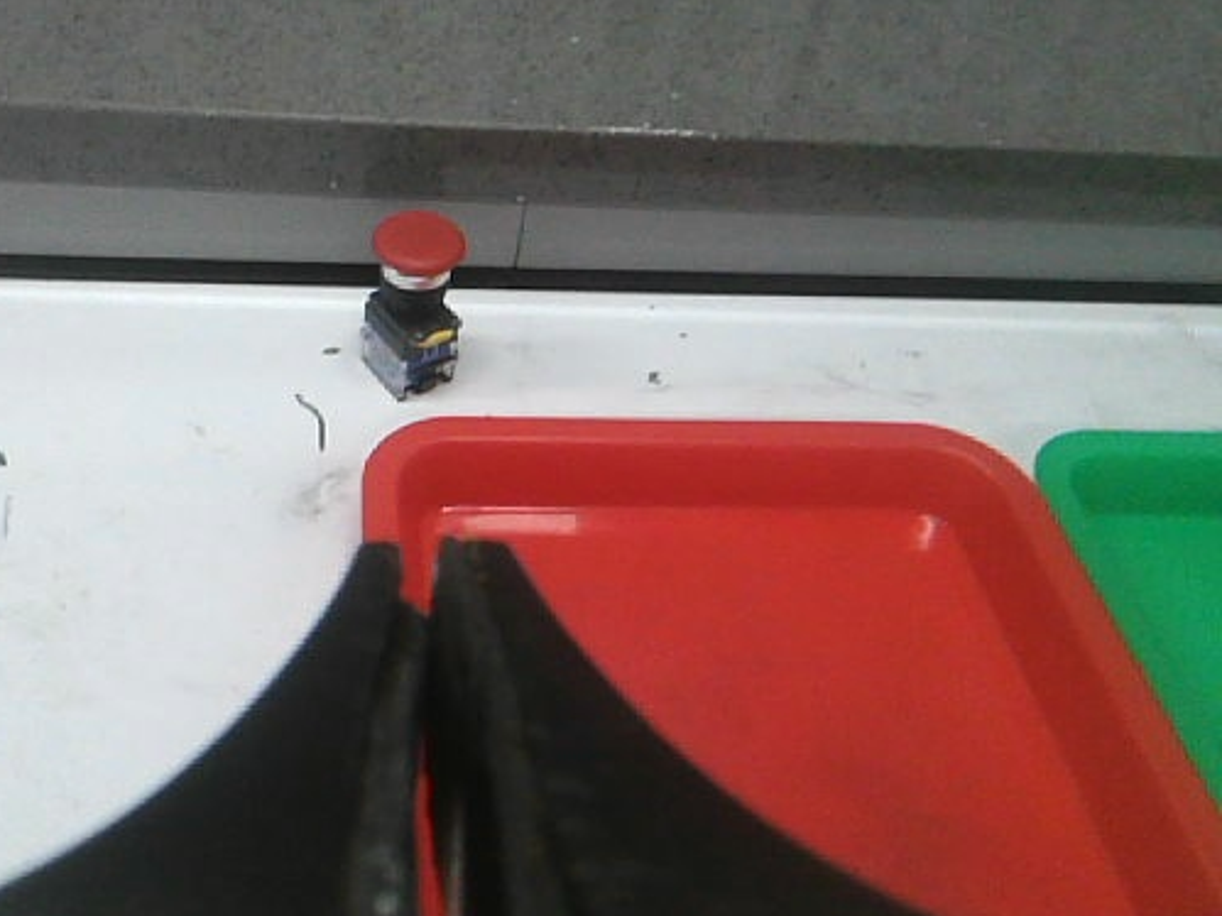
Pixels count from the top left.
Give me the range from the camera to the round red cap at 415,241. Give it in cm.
~48.4 cm
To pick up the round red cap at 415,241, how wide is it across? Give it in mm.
~38 mm
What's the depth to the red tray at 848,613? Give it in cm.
~45.2 cm
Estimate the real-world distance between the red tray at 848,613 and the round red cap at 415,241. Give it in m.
~0.219 m
